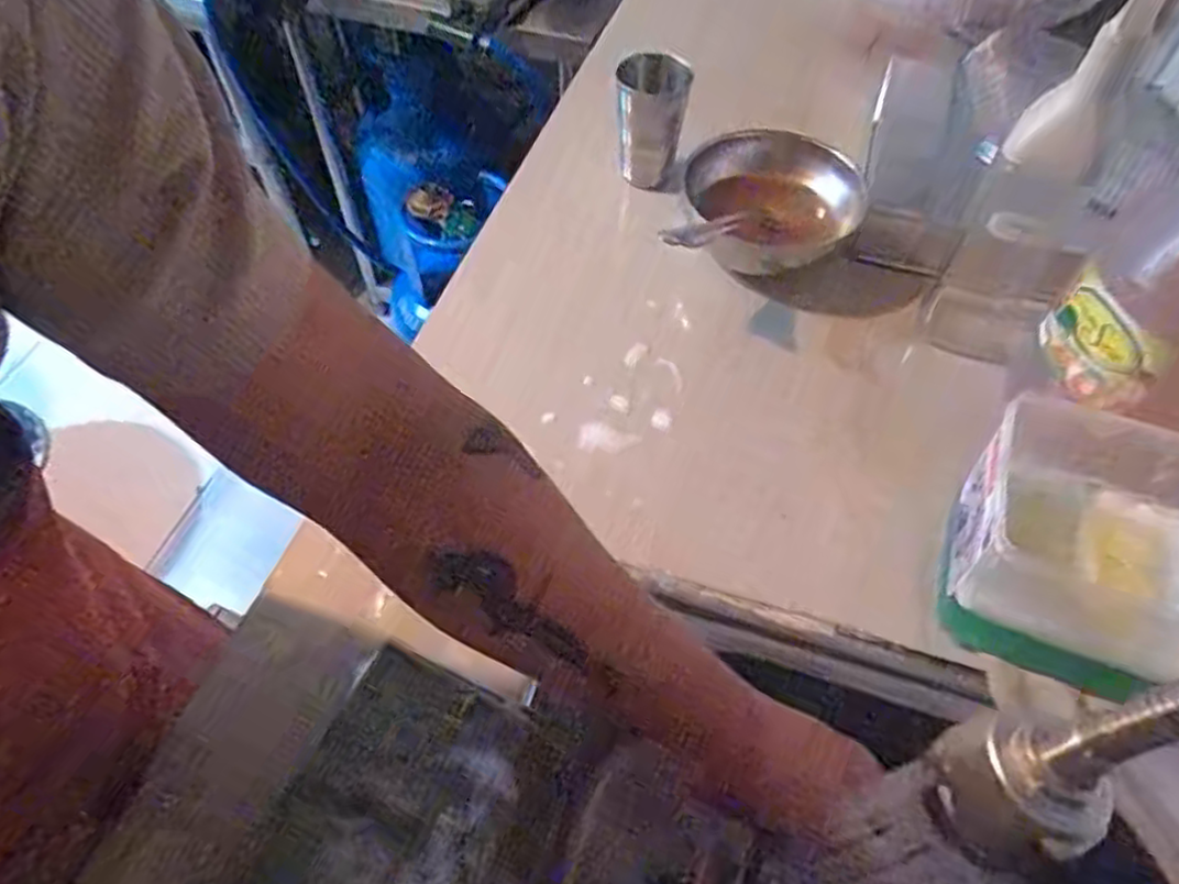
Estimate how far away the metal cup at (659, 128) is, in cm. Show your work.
Edges: (654, 51), (654, 190)
Physical size ≈ 12.3 cm
Size in the image = 190 - 51 = 139 px
Focal length ≈ 750 px
Depth = focal length · physical size / size in the image = 750 · 12.3 / 139 = 66.4 cm
